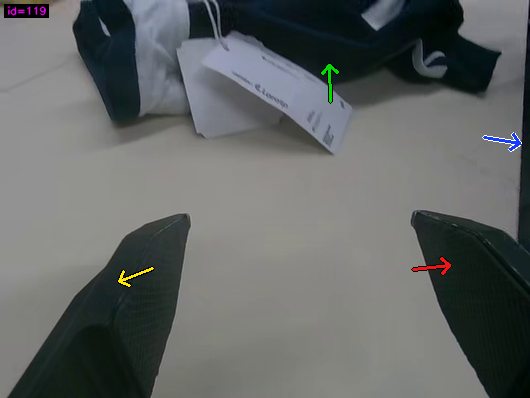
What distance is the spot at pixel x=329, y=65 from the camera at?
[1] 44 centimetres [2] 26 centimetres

[2]

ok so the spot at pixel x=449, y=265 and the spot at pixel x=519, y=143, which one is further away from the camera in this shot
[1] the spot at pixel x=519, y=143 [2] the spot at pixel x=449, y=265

[1]

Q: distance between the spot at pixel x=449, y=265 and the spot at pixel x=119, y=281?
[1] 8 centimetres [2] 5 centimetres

[1]

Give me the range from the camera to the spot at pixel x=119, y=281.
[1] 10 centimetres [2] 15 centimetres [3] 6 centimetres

[3]

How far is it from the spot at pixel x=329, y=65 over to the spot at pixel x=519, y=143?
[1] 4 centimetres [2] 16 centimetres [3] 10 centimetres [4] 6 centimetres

[2]

